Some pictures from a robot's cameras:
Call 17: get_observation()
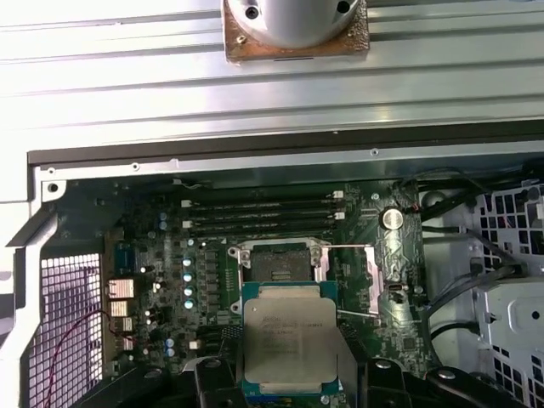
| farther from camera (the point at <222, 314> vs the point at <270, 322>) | the point at <222, 314> |
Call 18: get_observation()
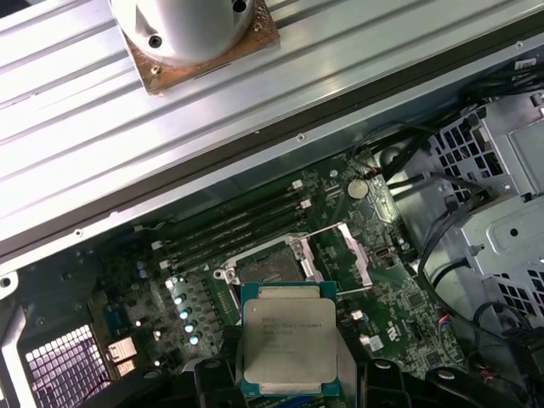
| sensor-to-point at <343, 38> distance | 0.367 metres |
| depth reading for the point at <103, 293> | 0.310 metres |
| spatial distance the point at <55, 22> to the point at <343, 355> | 0.446 metres |
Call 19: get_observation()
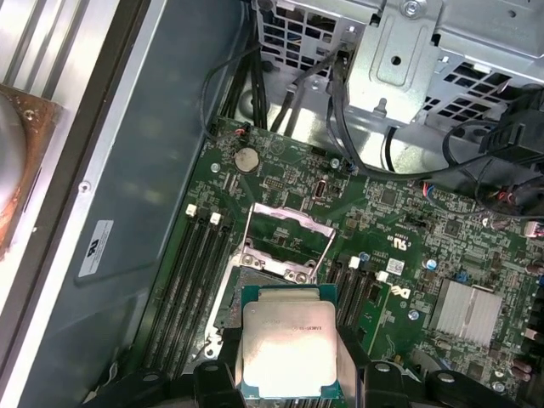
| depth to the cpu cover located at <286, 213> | 0.280 metres |
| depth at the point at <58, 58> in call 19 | 0.315 metres |
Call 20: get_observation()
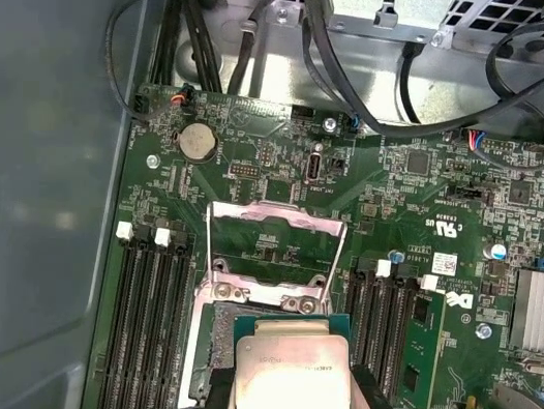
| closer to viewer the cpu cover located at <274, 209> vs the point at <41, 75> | the point at <41, 75> |
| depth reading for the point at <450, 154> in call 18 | 0.321 metres |
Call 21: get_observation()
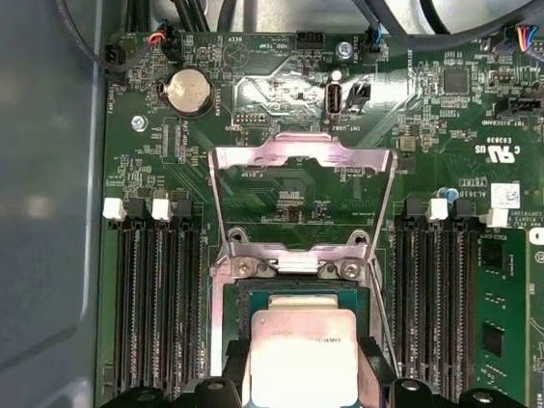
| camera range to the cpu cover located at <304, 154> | 0.122 metres |
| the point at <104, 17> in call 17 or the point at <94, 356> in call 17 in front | the point at <94, 356> in call 17 |
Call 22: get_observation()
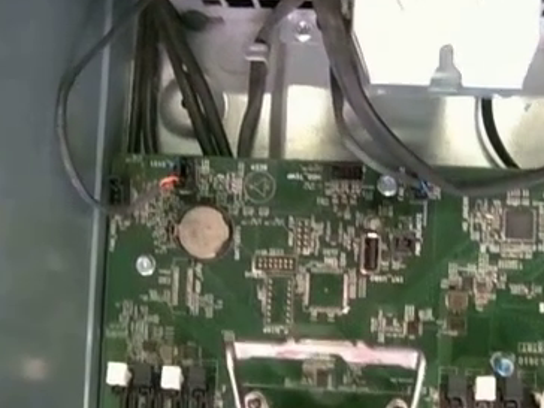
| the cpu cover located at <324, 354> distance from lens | 0.228 metres |
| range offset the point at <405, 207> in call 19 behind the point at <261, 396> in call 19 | 0.127 metres |
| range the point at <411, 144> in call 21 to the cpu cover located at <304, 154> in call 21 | 0.072 metres |
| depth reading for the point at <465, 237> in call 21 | 0.164 metres |
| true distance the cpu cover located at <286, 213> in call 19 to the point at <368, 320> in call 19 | 0.110 metres |
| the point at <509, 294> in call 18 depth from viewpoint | 0.323 metres |
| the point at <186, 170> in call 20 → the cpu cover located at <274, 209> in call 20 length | 0.054 metres |
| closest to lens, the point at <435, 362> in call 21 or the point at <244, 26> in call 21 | the point at <435, 362> in call 21 |
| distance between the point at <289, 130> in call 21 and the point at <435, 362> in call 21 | 0.121 metres |
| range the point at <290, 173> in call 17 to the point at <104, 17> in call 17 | 0.286 metres |
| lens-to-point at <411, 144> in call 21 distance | 0.170 metres |
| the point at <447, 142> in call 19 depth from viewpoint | 0.271 metres |
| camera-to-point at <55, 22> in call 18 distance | 0.372 metres |
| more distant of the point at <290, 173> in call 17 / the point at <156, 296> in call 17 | the point at <156, 296> in call 17 |
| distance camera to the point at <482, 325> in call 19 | 0.264 metres |
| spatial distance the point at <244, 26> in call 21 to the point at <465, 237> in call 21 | 0.146 metres |
